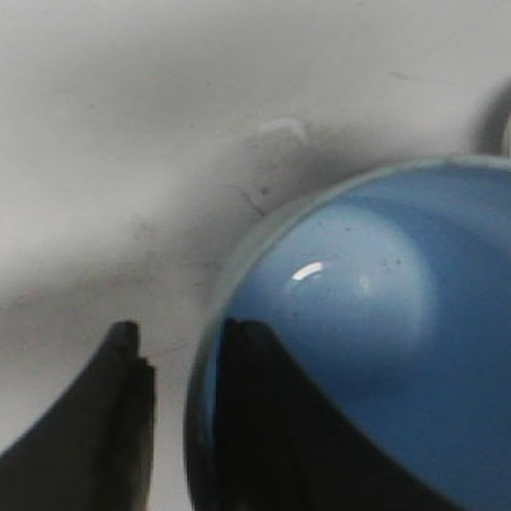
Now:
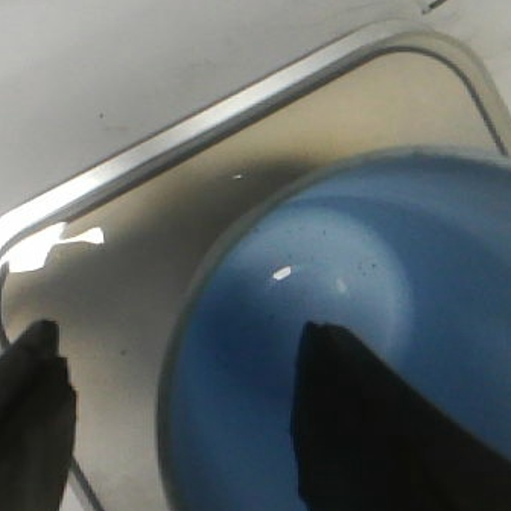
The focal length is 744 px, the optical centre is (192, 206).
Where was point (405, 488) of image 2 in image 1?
on the gripper
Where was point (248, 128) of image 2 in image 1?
out of view
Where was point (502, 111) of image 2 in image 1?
out of view
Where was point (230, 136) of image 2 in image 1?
out of view
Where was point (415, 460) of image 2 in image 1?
on the gripper
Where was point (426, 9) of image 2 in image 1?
out of view
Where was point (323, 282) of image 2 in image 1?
moved
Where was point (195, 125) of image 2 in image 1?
out of view
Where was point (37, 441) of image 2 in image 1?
on the gripper
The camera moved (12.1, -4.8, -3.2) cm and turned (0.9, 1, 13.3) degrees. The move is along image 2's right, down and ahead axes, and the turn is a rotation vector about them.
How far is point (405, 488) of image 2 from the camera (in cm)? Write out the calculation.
Match in image 1: it moves with the camera, so can't triangulate
Depth by eye: about 8.4 cm
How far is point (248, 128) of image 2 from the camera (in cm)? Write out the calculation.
Match in image 1: out of view, so can't triangulate
Depth by eye: about 18.4 cm
